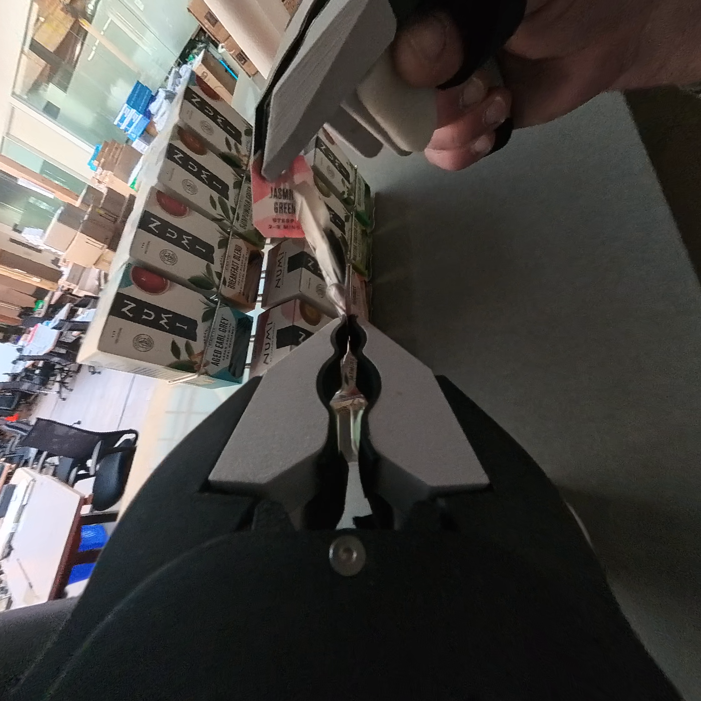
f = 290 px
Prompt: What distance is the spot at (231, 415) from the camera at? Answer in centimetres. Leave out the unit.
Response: 8.1

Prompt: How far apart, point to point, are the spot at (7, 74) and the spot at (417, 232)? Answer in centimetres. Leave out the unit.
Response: 841.4

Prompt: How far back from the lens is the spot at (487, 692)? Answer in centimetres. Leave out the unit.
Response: 3.7

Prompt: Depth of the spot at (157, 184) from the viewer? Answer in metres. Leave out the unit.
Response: 0.304

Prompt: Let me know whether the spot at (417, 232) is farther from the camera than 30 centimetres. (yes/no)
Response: yes

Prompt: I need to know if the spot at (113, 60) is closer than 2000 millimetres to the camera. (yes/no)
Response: no

